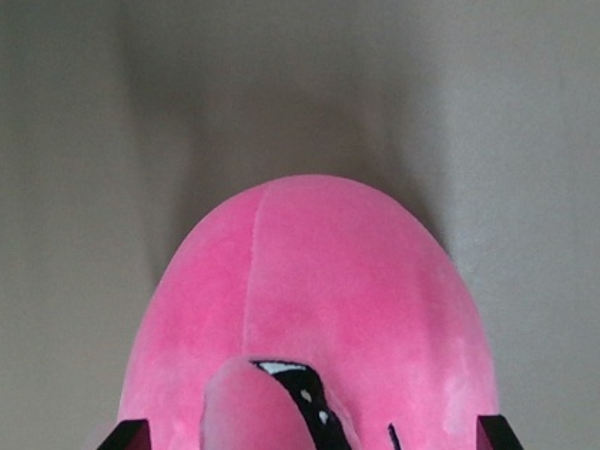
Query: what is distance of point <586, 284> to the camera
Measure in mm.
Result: 275 millimetres
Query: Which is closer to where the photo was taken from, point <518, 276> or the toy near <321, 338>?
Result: the toy near <321, 338>
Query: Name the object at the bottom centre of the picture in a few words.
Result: A pink plush toy
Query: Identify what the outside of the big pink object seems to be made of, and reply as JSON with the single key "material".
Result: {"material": "soft plush fabric"}
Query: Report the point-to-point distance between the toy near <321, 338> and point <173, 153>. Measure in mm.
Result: 162 millimetres
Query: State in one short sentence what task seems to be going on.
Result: The gripper seems to be reaching for or picking up a pink plush toy.
